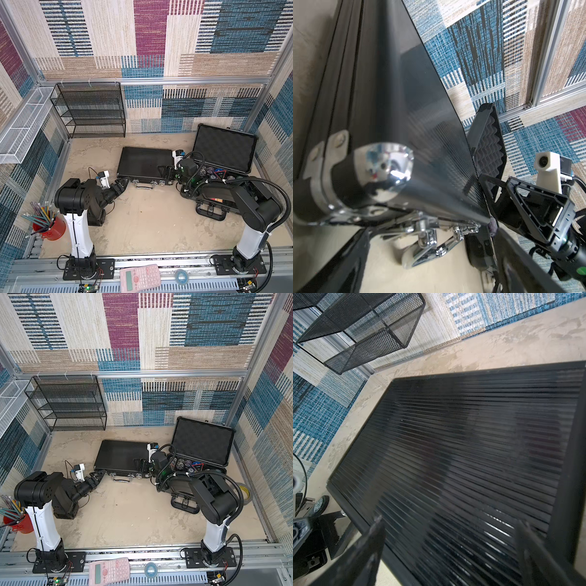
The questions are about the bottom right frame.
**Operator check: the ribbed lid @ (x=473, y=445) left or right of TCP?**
right

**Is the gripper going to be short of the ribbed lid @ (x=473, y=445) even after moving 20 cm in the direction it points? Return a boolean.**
false

